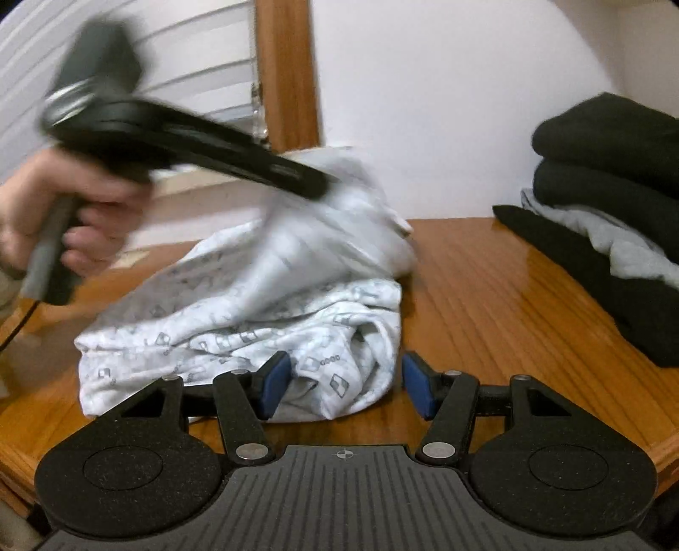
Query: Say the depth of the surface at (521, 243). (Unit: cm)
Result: About 35.1 centimetres
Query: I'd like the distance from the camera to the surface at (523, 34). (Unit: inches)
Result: About 13.5 inches
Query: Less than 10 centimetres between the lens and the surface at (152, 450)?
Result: Yes
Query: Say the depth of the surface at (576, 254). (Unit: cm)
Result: About 26.8 centimetres
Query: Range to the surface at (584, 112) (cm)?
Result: About 31.5 centimetres
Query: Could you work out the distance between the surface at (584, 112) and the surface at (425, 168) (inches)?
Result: About 10.7 inches
